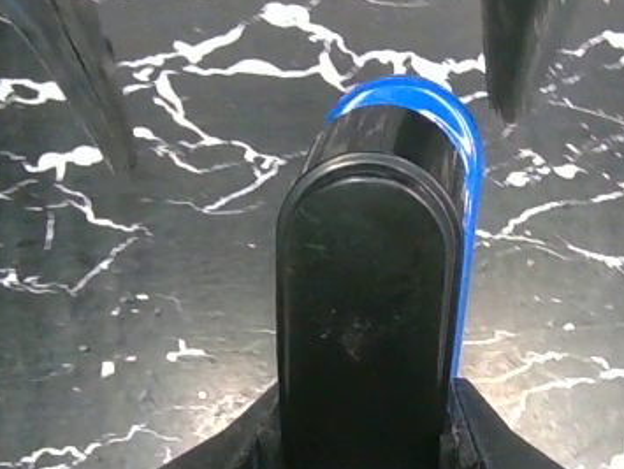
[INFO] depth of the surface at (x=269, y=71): 33.0 cm
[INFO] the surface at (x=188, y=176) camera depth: 32.4 cm
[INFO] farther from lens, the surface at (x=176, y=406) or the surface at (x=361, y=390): the surface at (x=176, y=406)
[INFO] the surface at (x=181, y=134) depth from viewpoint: 32.9 cm
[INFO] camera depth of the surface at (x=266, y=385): 29.7 cm
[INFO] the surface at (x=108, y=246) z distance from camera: 32.2 cm
